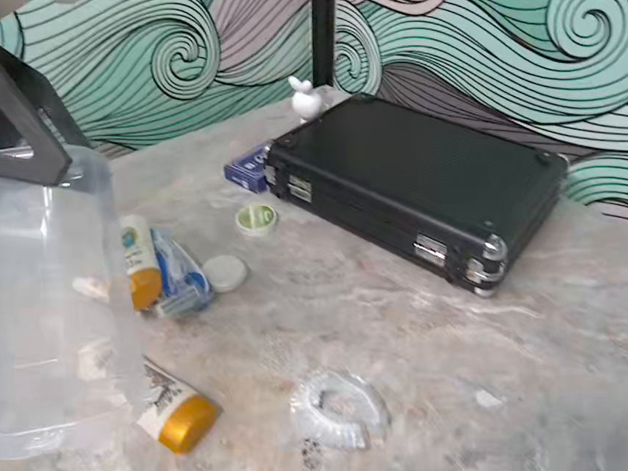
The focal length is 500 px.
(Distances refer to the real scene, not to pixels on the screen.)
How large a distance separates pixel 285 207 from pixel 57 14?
0.375 metres

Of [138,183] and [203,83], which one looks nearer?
[138,183]

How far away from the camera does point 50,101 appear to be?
31.1 cm

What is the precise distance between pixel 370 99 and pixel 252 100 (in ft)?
0.840

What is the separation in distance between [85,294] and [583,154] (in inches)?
22.86

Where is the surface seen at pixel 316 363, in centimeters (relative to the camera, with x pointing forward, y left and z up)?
(44.0, -0.3, -10.4)

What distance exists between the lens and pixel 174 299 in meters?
0.454

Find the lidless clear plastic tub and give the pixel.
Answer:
(42, 309)

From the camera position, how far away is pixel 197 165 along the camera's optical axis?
699mm

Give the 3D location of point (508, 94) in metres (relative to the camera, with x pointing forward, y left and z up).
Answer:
(0.660, -0.258, 0.175)

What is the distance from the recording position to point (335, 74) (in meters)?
0.905

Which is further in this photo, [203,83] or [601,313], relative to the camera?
[203,83]

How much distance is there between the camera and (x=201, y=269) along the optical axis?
52.1cm

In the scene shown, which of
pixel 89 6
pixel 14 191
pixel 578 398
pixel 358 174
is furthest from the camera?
pixel 89 6

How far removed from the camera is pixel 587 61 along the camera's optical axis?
1.874ft

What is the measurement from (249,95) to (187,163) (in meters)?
0.225

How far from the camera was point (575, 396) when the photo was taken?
1.376ft

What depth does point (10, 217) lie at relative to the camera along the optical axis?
23.7 centimetres
